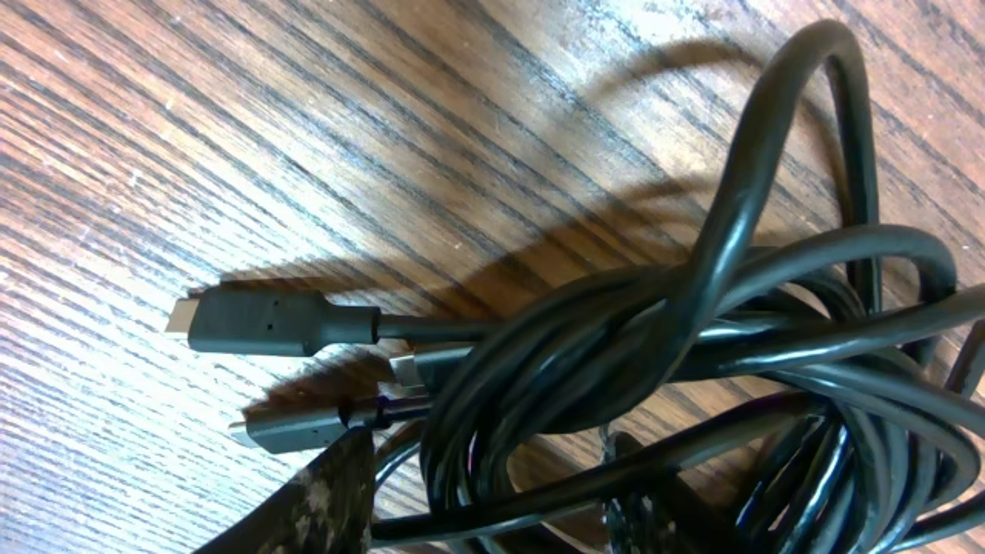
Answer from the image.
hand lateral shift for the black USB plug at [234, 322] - left by 4.8 centimetres
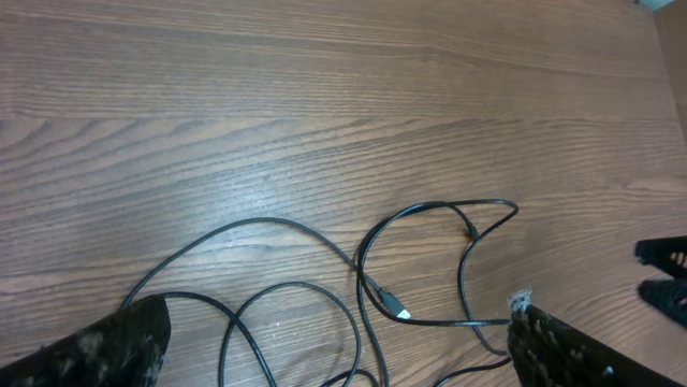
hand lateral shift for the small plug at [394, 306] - right by 5.5 centimetres
